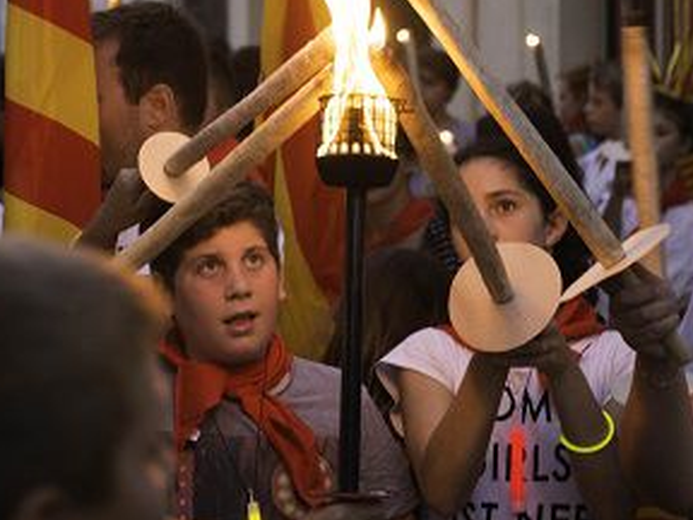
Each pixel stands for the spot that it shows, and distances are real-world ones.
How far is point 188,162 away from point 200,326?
0.92 metres

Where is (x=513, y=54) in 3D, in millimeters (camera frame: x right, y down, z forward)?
(1088, -1340, 14245)

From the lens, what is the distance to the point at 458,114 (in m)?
15.5

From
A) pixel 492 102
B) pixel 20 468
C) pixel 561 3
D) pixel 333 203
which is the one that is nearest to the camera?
pixel 20 468

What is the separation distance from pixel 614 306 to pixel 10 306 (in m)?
1.59

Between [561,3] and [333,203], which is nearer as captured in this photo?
[333,203]

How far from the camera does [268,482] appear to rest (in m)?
3.90

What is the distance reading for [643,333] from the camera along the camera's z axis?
10.7 feet

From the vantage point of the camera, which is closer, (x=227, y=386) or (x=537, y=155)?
(x=537, y=155)

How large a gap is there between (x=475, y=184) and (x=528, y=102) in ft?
5.20

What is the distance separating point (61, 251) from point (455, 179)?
3.32ft

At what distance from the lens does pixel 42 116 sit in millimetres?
4125

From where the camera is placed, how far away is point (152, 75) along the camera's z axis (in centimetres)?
455

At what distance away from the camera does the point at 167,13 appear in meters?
4.66

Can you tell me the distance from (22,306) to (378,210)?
16.3 ft

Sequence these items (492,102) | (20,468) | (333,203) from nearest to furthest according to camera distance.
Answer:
(20,468), (492,102), (333,203)

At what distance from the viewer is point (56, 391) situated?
1.75 metres

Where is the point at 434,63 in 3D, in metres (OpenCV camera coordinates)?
(0.37, -0.84, 9.31)

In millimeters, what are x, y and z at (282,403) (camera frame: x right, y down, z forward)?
(-116, 260, 3967)

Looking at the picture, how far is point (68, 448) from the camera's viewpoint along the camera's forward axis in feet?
5.75

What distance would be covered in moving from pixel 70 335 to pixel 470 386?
2.09 metres

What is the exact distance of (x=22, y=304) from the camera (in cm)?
175
